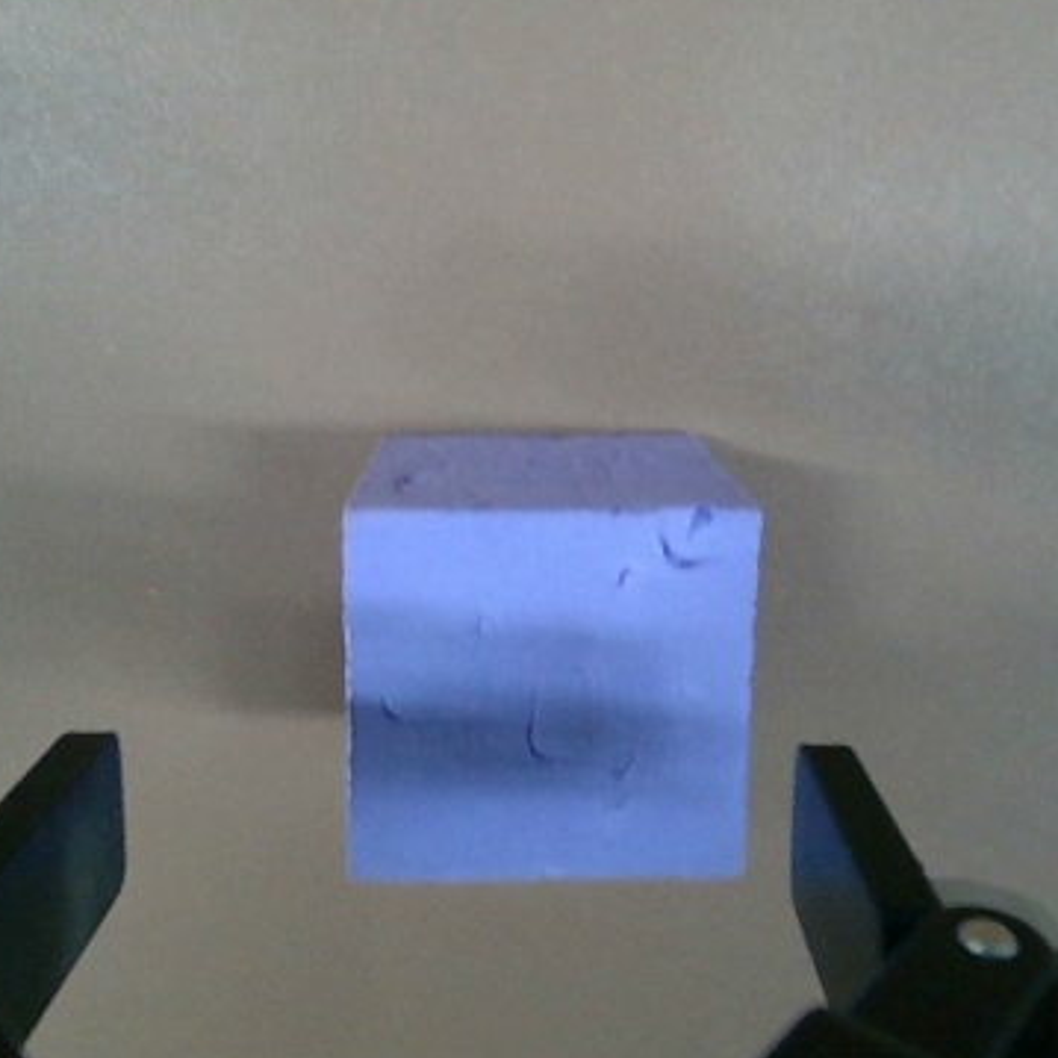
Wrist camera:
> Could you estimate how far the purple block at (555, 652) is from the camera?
6.8 inches.
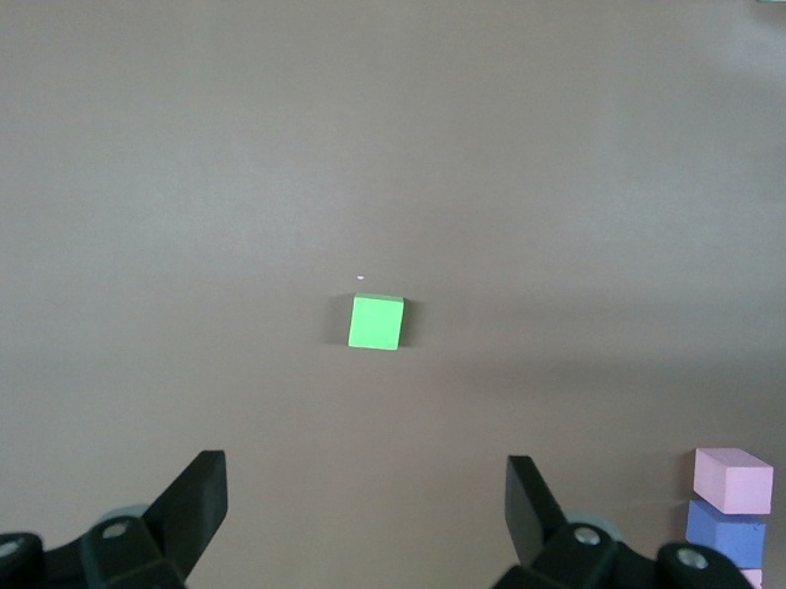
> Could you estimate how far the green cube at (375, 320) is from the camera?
22.6 inches.
